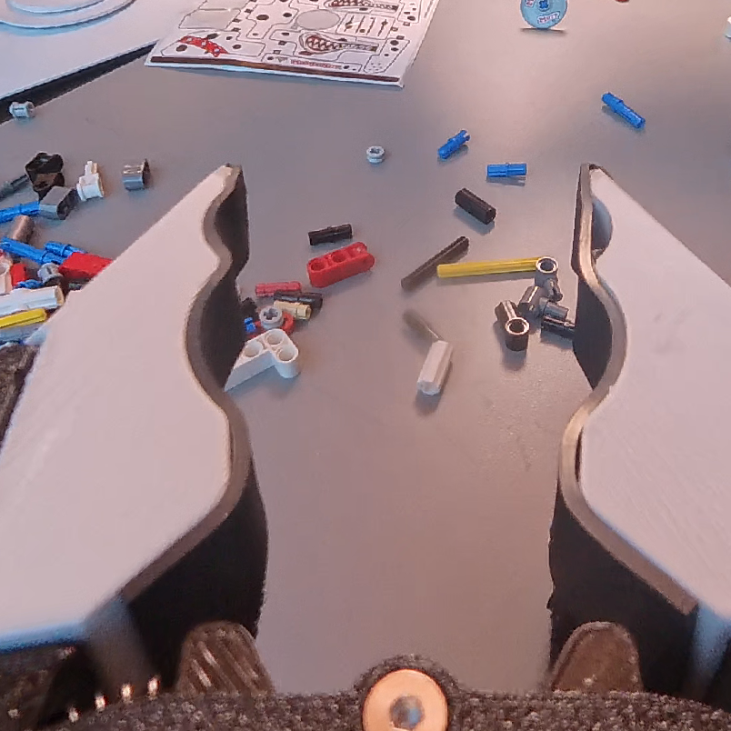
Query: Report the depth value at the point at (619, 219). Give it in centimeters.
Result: Depth: 11.2 centimeters.
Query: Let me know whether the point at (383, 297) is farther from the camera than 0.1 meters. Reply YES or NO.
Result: YES
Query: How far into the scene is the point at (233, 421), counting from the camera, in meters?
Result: The depth is 0.085 meters.
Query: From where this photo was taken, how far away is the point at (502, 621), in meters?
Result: It's about 0.185 meters away.
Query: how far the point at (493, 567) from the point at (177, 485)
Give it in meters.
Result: Best guess: 0.131 meters.
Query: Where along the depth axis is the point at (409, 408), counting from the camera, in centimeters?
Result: Its depth is about 22.3 centimeters.
